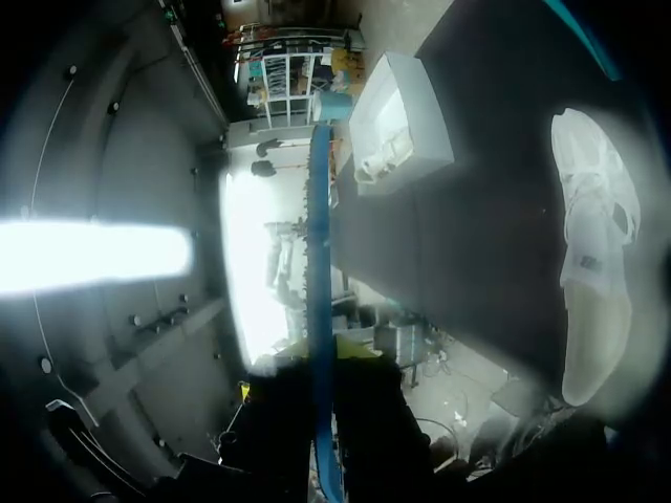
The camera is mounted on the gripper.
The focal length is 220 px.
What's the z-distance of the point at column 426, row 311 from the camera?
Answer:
Approx. 55.3 cm
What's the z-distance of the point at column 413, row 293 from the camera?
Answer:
Approx. 62.1 cm
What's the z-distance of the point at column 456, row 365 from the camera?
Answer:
Approx. 136.7 cm
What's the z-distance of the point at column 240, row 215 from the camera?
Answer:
Approx. 455.9 cm
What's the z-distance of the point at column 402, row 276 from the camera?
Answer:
Approx. 69.3 cm
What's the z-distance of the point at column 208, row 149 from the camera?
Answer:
Approx. 438.3 cm
